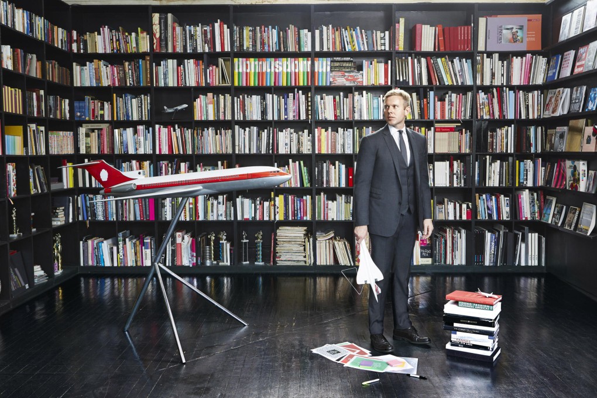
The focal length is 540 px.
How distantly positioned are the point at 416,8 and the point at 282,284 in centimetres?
344

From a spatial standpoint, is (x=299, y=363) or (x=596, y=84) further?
(x=596, y=84)

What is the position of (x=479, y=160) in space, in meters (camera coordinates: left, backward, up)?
(-2.05, -6.08, 0.44)

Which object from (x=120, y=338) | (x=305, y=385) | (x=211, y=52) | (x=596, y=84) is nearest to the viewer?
(x=305, y=385)

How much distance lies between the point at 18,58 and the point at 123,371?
10.5 ft

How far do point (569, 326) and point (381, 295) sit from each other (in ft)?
5.31

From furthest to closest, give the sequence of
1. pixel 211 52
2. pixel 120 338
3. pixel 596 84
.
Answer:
1. pixel 211 52
2. pixel 596 84
3. pixel 120 338

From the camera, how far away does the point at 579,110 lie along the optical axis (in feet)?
17.0

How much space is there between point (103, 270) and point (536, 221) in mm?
5002

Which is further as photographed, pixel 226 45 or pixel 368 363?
pixel 226 45

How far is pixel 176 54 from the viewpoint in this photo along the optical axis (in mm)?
6145

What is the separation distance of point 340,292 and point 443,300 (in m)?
0.97

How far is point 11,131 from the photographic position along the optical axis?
4961mm

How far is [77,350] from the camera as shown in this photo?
3.71 m

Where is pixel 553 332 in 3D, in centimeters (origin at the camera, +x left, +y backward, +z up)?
(-191, -400, -99)

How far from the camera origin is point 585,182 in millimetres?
5113

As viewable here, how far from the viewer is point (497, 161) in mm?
6043

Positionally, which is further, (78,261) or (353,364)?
(78,261)

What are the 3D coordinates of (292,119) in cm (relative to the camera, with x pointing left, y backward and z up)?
(7, -607, 91)

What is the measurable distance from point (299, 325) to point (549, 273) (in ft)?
10.9

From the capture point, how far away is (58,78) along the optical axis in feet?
18.9

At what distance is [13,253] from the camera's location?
498 centimetres

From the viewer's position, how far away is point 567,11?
5574mm
